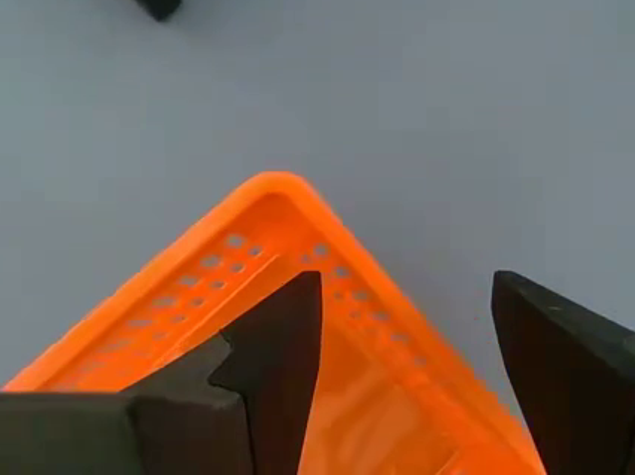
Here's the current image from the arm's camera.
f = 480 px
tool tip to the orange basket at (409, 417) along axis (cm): 2.0
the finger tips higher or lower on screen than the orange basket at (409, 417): higher
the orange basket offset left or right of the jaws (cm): right: 0.5
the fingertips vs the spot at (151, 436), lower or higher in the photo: higher
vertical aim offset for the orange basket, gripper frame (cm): down: 5.4
